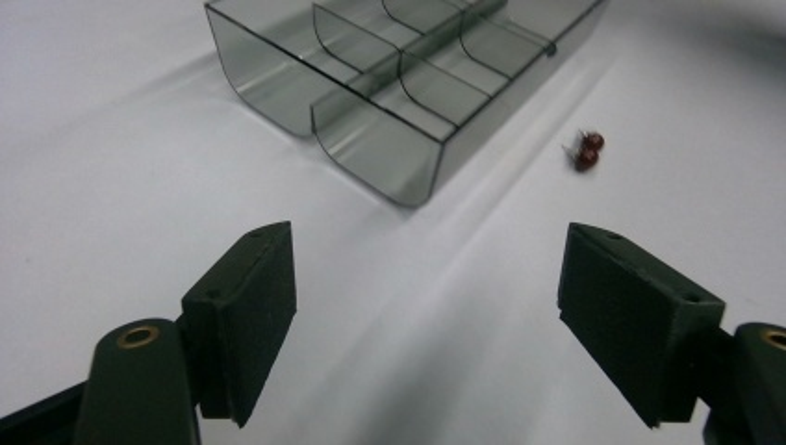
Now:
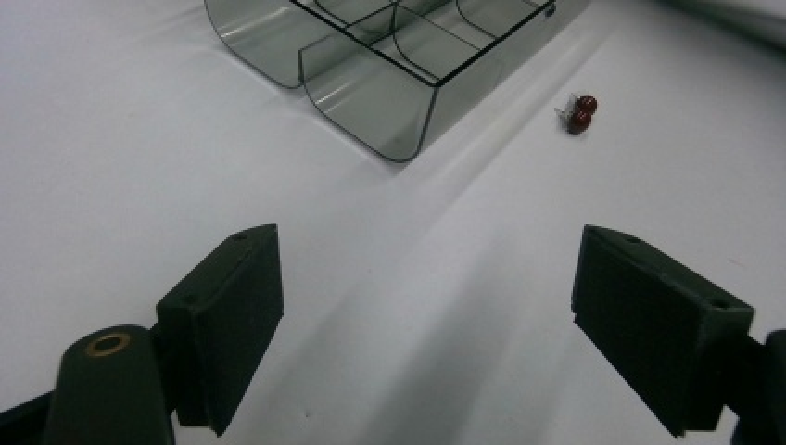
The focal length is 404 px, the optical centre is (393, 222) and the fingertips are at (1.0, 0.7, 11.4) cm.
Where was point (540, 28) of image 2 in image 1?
[543, 69]
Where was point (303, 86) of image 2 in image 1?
[315, 135]
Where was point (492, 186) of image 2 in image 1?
[500, 229]
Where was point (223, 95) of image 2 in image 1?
[238, 147]
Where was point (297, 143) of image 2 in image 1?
[311, 193]
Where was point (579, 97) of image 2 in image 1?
[586, 134]
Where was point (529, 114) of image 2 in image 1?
[535, 151]
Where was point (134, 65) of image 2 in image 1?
[154, 122]
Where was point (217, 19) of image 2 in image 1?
[233, 76]
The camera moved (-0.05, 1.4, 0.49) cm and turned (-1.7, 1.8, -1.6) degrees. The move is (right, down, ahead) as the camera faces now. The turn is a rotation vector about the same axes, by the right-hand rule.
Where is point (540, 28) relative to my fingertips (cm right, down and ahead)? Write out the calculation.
In image 1: (543, 69)
Lens distortion: small
With the camera's turn undone = (543, 69) rotated by (1.7, -1.8, 1.6) degrees = (535, 61)
Shift in y = 61 - 28 = 33 px
Pixels from centre = 61 - 222 = -161 px
Depth = (focal length · move down - pixels from centre · move ahead) / shift = (404 · 1.4 - (-161) · 0.49) / 33 = (565.6 - (-78.89)) / 33 = 644.49 / 33 = 19.5 cm
Right of the camera ≈ 7.2 cm
Down from the camera ≈ -9.5 cm
Offset = (right, down, depth) - fingertips = (7.2, -9.5, 19.5) - (1.0, 0.7, 11.4) = (6.2, -10.2, 8.1) cm
Between the fingers? no
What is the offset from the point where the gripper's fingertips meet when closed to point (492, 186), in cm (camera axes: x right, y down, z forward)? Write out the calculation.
In image 1: (500, 229)
Lens distortion: small
With the camera's turn undone = (500, 229) rotated by (1.7, -1.8, 1.6) degrees = (486, 220)
Shift in y = 220 - 186 = 34 px
Pixels from centre = 220 - 222 = -2 px
Depth = (focal length · move down - pixels from centre · move ahead) / shift = (404 · 1.4 - (-2) · 0.49) / 34 = (565.6 - (-0.98)) / 34 = 566.58 / 34 = 16.7 cm
Right of the camera = (x - centre x) · depth / focal length = (492 - 393) · 16.7 / 404 = 4.1 cm
Down from the camera = (y - centre y) · depth / focal length = (186 - 222) · 16.7 / 404 = -1.5 cm
Offset = (right, down, depth) - fingertips = (4.1, -1.5, 16.7) - (1.0, 0.7, 11.4) = (3.1, -2.2, 5.3) cm
Between the fingers? no
